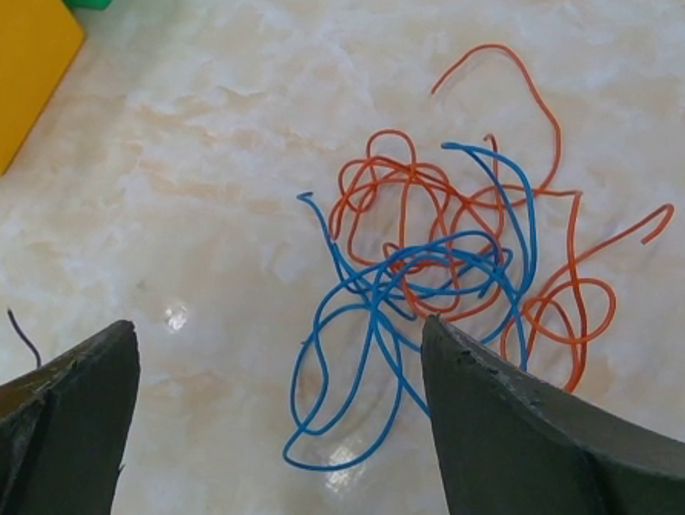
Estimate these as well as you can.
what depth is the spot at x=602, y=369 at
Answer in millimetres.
Looks like 247 millimetres.
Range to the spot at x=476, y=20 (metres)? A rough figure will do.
About 0.32 metres from the camera.
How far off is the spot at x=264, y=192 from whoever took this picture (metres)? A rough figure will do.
Around 0.29 metres.
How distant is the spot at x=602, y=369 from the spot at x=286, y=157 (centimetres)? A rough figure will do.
~17 centimetres
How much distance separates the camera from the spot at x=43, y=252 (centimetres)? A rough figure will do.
I'd say 30 centimetres.
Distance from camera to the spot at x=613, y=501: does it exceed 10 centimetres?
No.
